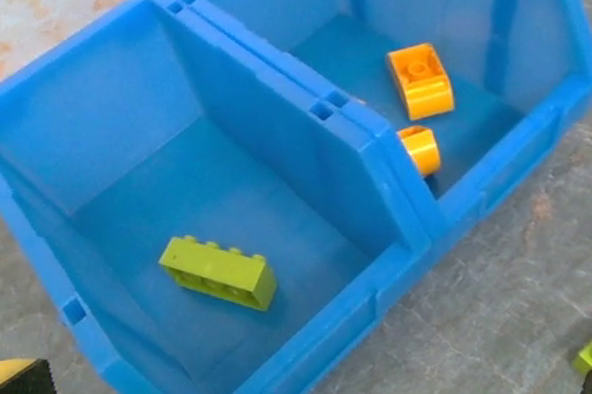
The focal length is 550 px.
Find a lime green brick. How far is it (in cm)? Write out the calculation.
Location: (237, 277)
Edge pixels: (163, 254), (275, 287)
Span in the image = sqrt((275 - 163)^2 + (287 - 254)^2) = 117 px
True span ≈ 6.9 cm
Distance from the camera = focal length * true span / span in the image = 550 * 6.9 / 117 = 32.4 cm
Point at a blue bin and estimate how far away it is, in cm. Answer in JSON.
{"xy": [199, 114], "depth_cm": 42.5}
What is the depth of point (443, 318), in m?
0.311
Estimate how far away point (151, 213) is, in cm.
38.6
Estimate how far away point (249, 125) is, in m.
0.352
